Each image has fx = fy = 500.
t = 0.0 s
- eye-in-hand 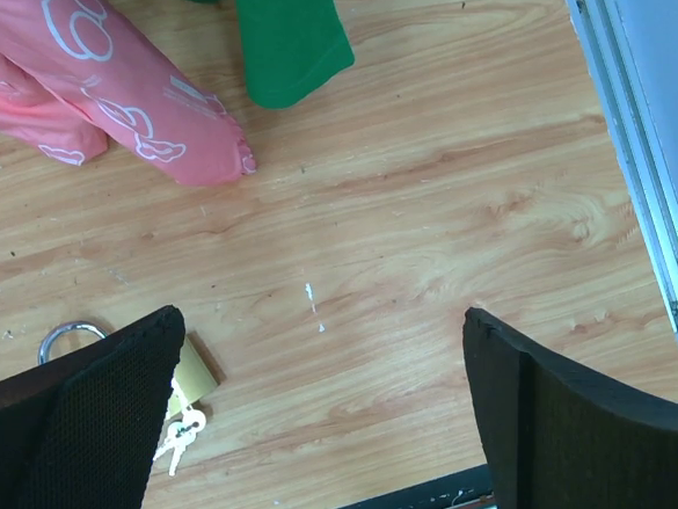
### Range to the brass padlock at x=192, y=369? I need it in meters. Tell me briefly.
Close to 0.404 m.

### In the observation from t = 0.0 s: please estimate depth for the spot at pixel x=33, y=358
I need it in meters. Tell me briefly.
Roughly 0.415 m from the viewpoint.

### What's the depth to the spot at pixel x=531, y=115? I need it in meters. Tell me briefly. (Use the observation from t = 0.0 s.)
Roughly 0.435 m.

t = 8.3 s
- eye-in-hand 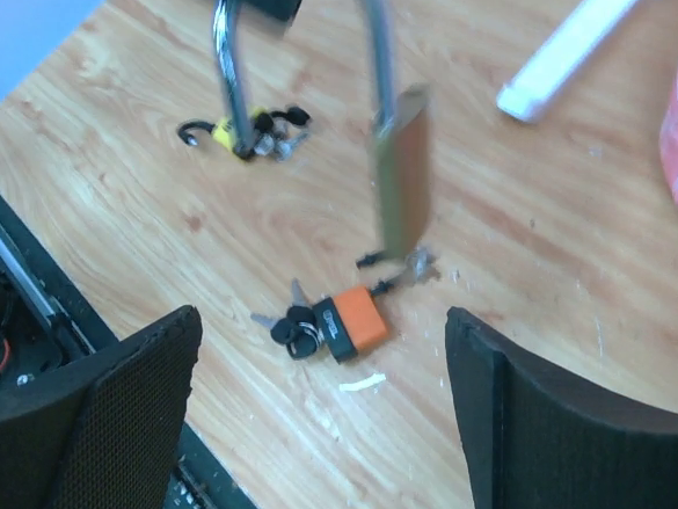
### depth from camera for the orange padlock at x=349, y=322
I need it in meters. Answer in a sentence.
The camera is 0.348 m from the orange padlock at x=349, y=322.

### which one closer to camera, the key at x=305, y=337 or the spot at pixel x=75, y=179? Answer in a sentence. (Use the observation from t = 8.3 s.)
The key at x=305, y=337 is in front.

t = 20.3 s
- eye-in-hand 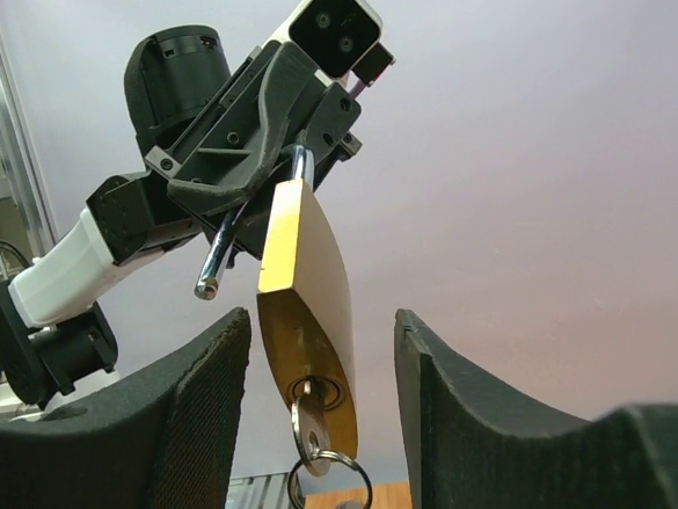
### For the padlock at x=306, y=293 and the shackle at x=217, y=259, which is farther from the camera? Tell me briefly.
The shackle, by depth.

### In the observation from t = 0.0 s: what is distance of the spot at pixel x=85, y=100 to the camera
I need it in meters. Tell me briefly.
Roughly 0.274 m.

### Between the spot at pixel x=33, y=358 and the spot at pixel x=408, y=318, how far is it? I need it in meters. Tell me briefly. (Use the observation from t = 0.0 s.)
Roughly 0.316 m.

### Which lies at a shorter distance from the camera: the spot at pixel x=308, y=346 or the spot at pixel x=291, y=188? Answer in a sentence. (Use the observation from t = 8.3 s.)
The spot at pixel x=308, y=346 is nearer the lens.

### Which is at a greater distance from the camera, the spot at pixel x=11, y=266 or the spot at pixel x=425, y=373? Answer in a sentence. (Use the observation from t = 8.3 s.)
It's the spot at pixel x=11, y=266.

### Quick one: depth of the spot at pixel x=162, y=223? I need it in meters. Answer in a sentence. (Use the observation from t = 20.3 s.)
Its depth is about 0.361 m.

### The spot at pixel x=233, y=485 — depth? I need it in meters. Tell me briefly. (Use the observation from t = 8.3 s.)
0.352 m from the camera.

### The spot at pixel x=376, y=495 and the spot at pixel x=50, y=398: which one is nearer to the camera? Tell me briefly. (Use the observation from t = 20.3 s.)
The spot at pixel x=50, y=398, it seems.

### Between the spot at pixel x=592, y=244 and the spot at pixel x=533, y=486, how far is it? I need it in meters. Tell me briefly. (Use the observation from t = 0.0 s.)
0.383 m

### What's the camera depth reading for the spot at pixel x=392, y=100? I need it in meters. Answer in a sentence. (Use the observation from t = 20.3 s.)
It's about 0.711 m away.

